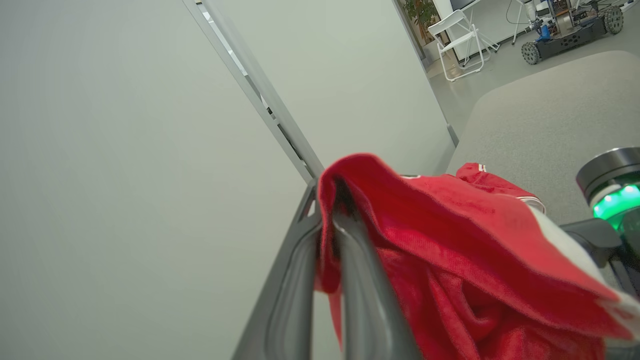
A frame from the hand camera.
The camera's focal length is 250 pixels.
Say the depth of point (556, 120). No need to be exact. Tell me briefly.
Around 0.62 meters.
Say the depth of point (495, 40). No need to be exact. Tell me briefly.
Around 2.89 meters.
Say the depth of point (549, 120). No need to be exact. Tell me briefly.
Around 0.64 meters.
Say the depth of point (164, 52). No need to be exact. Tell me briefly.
Around 0.52 meters.
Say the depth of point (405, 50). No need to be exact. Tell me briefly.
Around 1.16 meters.
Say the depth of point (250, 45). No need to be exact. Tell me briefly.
Around 0.66 meters.
